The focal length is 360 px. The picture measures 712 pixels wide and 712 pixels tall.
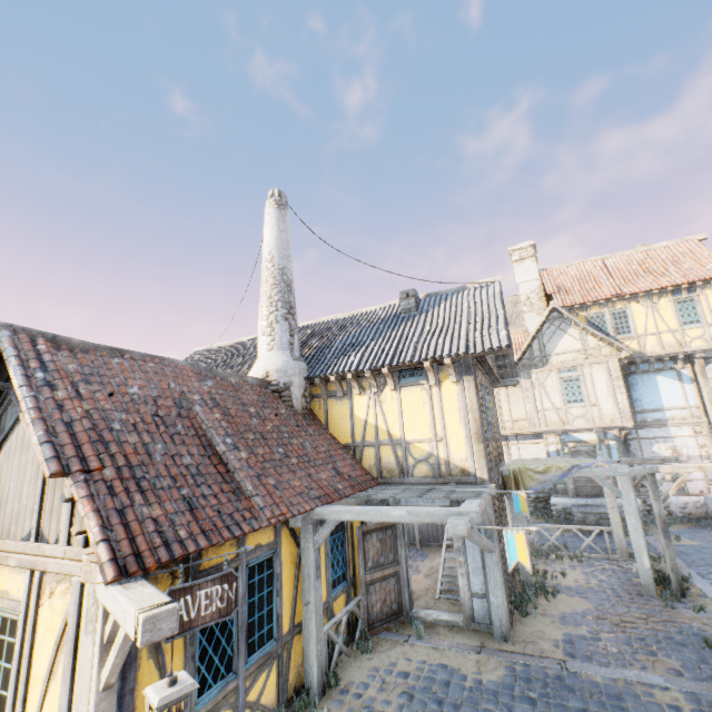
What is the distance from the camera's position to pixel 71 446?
13.0 feet

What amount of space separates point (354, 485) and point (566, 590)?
21.0 ft

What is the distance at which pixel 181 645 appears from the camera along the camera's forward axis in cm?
418

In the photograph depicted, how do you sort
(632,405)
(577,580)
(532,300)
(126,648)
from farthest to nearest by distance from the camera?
1. (532,300)
2. (632,405)
3. (577,580)
4. (126,648)

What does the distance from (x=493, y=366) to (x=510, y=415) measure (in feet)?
29.4

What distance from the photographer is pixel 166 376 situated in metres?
6.43

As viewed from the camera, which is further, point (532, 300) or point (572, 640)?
point (532, 300)

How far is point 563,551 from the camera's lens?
12.1 metres

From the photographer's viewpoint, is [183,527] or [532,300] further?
[532,300]

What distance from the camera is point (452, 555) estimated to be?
1023 centimetres

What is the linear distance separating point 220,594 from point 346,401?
6127 mm

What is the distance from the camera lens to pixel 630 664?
6.16 meters

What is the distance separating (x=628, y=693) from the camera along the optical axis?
550cm

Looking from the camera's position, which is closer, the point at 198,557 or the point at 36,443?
the point at 36,443

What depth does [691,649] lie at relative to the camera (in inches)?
255

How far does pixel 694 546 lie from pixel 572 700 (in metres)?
10.1

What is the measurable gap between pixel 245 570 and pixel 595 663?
20.8 ft

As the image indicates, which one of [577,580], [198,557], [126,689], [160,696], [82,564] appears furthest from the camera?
[577,580]

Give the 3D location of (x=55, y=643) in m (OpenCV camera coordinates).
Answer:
(-3.08, 2.94, 3.64)

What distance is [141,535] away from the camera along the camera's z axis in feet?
12.3

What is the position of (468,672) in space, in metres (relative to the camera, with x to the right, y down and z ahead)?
(1.98, 5.54, 6.23)

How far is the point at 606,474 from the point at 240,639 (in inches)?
368

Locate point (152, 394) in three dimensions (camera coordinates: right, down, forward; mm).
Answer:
(-3342, 632, 5859)
